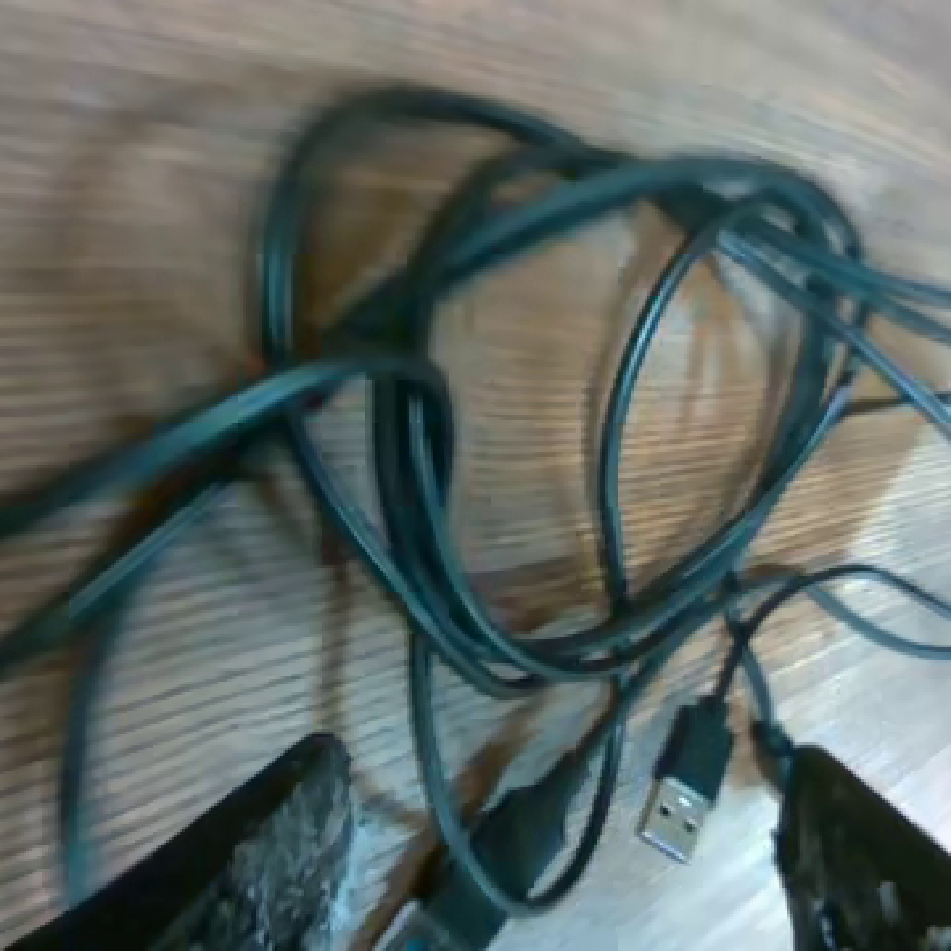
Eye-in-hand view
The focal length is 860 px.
viewer distance to the silvery USB plug:
7 in
